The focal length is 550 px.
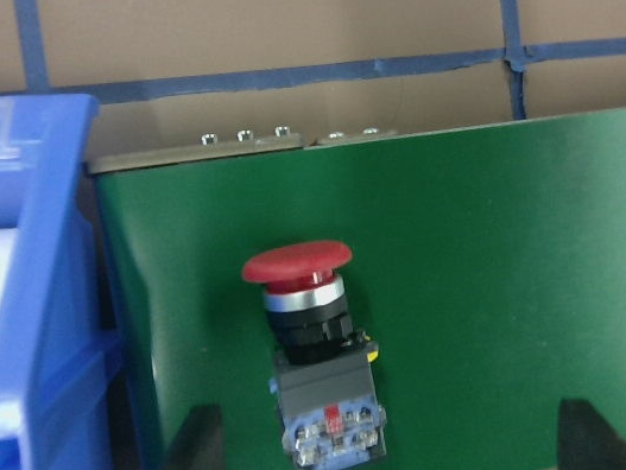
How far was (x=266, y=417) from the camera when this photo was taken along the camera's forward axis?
214 mm

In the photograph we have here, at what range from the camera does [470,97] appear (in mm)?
298

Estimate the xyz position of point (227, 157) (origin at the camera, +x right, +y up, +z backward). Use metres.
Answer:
(-0.032, 0.030, -0.210)

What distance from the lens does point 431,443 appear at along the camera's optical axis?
224 millimetres

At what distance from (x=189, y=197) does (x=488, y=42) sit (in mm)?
194

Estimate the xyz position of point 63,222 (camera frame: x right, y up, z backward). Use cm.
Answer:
(-8.0, 0.4, -18.2)

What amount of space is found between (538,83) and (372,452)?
8.68 inches

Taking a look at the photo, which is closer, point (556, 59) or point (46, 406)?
point (46, 406)

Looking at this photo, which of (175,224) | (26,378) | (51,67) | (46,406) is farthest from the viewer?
(51,67)

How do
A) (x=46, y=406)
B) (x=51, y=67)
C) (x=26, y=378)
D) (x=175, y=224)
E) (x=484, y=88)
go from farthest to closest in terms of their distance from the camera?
(x=484, y=88)
(x=51, y=67)
(x=175, y=224)
(x=46, y=406)
(x=26, y=378)

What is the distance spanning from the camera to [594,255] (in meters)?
0.236

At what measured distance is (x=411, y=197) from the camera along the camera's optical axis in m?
0.220

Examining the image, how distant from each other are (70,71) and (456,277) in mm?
205

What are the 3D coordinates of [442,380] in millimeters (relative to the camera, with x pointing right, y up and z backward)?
(53, -59, -224)

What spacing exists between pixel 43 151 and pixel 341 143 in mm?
108

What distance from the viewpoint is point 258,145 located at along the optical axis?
0.695ft

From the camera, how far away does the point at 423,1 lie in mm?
292

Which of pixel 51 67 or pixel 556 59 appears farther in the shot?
pixel 556 59

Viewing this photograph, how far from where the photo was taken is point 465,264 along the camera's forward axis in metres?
0.225

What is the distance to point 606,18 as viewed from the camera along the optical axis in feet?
1.012

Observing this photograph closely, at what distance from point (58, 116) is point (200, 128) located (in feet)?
0.251

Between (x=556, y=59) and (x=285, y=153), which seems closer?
(x=285, y=153)

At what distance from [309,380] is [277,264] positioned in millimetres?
42
